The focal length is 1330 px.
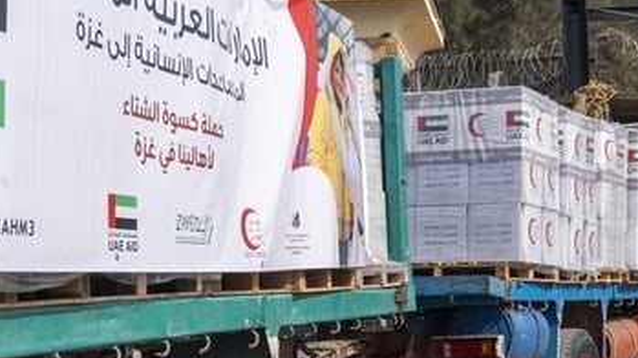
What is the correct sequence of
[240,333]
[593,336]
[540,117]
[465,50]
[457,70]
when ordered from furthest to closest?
[465,50] > [457,70] > [593,336] > [540,117] > [240,333]

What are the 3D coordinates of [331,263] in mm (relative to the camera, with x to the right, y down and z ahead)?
(67, 437, 6849)

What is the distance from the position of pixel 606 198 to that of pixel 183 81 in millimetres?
7080

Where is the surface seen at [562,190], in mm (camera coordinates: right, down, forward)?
(1959, 95, 10574)

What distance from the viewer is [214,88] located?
224 inches

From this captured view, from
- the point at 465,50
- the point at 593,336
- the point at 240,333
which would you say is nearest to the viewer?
the point at 240,333

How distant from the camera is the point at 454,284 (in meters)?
9.32

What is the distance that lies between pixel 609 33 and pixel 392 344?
29039mm

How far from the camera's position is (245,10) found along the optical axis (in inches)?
242

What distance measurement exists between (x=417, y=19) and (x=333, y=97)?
552 inches

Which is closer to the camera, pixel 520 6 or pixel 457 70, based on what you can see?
pixel 457 70

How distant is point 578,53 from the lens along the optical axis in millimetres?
25146

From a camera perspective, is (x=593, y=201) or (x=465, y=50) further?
(x=465, y=50)

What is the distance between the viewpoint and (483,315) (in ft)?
32.3

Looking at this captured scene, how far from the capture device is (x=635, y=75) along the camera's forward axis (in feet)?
126

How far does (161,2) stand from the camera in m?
5.35

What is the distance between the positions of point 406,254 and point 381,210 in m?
0.41

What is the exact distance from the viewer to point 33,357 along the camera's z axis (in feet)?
15.1

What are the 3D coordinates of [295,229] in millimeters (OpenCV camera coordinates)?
(-112, 242, 6433)

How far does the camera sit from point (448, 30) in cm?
3449

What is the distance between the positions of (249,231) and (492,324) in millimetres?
4238

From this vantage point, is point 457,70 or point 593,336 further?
point 457,70

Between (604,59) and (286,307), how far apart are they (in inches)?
1258
